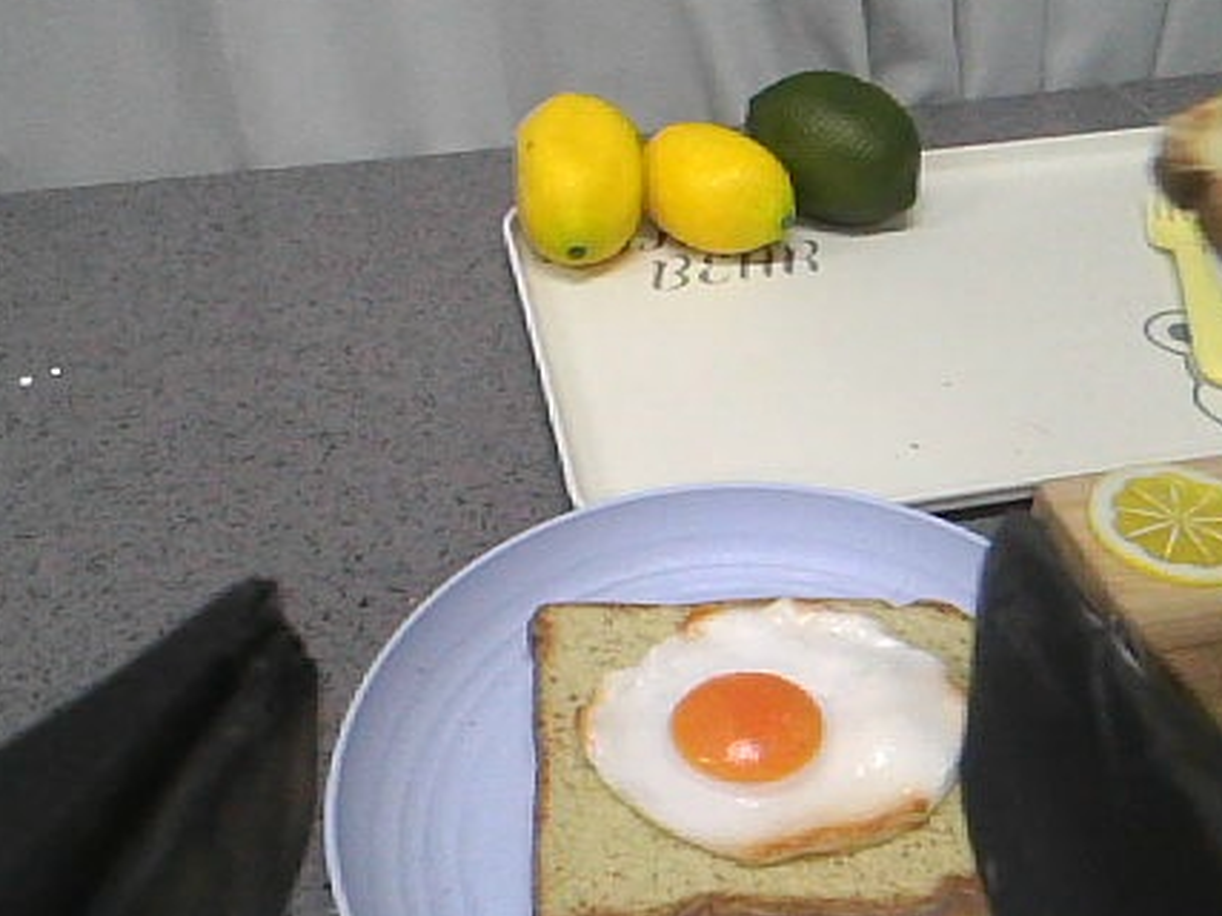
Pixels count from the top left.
Input: teleop here, will the lemon @ x=573, y=144 fit between the pads at 10 cm open?
Output: Yes.
Input: Measure the straight-line distance from the white tray @ x=963, y=353 to the green fruit @ x=842, y=135. (in centimeters)
Output: A straight line from the white tray @ x=963, y=353 to the green fruit @ x=842, y=135 would be 12.2 cm long.
Input: Across, is the green fruit @ x=842, y=135 bigger than 3 cm?
Output: Yes.
Input: Tell me the actual length of the lemon @ x=573, y=144. (in centimeters)
Output: The length of the lemon @ x=573, y=144 is about 8.1 cm.
Input: Let me know the depth of the green fruit @ x=842, y=135. (in centimeters)
Output: The camera is separated from the green fruit @ x=842, y=135 by 63.7 cm.
